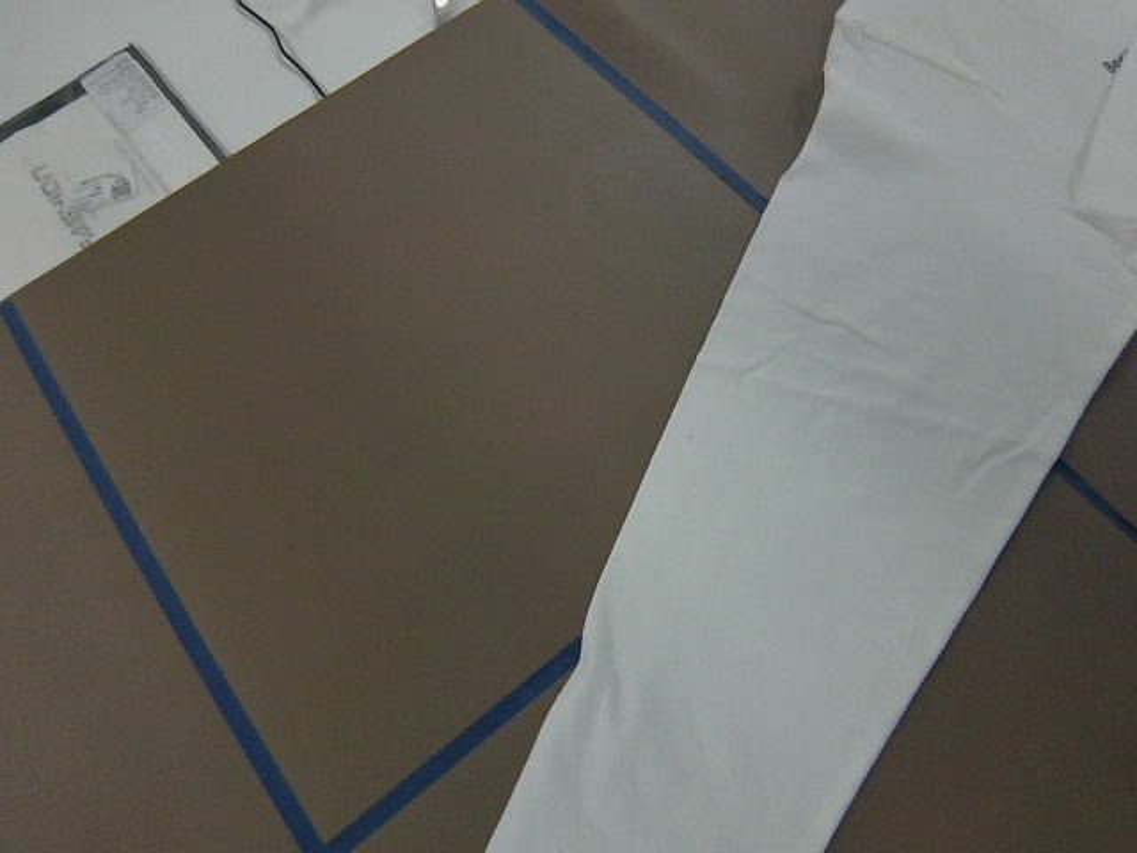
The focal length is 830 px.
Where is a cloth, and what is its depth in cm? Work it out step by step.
Location: (930, 311)
Edge pixels: (690, 376), (1021, 515)
Span in pixels = sqrt((1021 - 690)^2 + (515 - 376)^2) = 359 px
Real span: about 18.1 cm
Distance from the camera = focal length * real span / span in pixels = 830 * 18.1 / 359 = 41.8 cm
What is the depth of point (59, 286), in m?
0.52
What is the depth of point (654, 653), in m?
0.40
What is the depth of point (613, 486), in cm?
43.9
